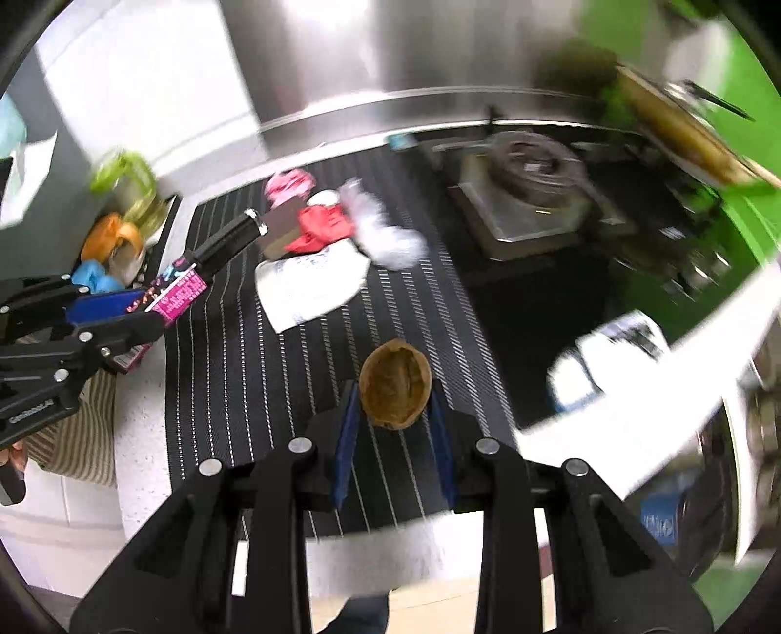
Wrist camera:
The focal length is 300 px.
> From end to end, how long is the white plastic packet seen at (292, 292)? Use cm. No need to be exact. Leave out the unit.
10
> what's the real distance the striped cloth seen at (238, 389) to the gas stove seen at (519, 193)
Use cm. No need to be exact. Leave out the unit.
34
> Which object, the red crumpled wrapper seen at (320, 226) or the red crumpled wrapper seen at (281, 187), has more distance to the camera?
red crumpled wrapper seen at (281, 187)
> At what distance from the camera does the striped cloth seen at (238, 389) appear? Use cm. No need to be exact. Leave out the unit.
23
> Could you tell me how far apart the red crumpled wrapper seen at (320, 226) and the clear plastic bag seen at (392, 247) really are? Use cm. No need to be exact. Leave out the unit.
7
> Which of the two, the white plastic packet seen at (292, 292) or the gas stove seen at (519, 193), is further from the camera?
gas stove
